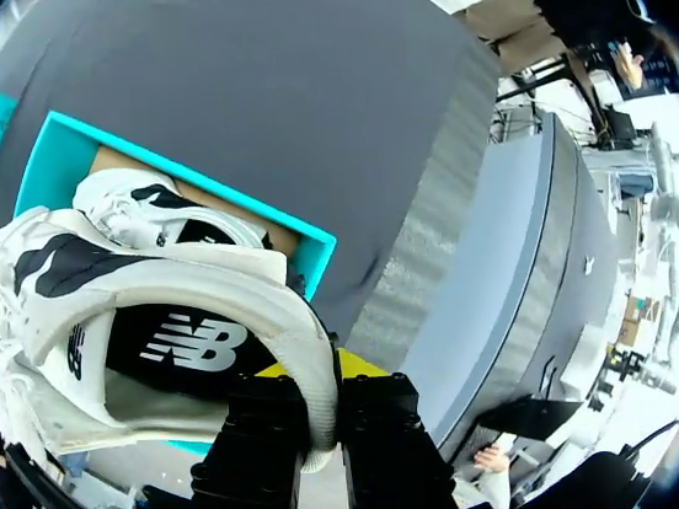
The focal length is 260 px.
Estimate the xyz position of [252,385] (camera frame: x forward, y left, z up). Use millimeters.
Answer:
(79, 29, -46)

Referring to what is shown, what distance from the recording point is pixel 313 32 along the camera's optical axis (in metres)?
0.32

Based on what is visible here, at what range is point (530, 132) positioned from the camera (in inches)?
43.43

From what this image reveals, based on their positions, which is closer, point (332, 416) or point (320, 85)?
point (332, 416)

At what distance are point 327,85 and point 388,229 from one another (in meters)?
0.24

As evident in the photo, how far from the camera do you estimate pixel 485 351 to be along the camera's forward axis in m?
0.58

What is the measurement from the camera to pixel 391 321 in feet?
1.36

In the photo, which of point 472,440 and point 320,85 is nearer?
point 320,85

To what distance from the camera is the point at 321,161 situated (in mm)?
349

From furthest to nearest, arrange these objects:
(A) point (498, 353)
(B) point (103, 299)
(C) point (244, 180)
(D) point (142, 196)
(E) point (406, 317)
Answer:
(A) point (498, 353)
(E) point (406, 317)
(C) point (244, 180)
(D) point (142, 196)
(B) point (103, 299)

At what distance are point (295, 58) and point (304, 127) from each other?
127 millimetres

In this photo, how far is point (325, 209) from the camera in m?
0.36

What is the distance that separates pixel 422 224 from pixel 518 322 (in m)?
0.43

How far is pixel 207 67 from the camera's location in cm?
27.7

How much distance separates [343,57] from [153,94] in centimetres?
30.9

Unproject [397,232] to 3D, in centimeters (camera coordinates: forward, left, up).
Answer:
(39.7, -9.1, 3.3)

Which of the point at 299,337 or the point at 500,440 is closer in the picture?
the point at 299,337

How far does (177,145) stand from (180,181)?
0.179 feet

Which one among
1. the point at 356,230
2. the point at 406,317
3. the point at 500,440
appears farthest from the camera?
the point at 500,440

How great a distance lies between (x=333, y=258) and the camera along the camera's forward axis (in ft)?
1.22

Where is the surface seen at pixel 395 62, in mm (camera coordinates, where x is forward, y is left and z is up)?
(363, -106, 342)

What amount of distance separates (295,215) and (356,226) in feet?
0.29

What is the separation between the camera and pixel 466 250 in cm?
78.4
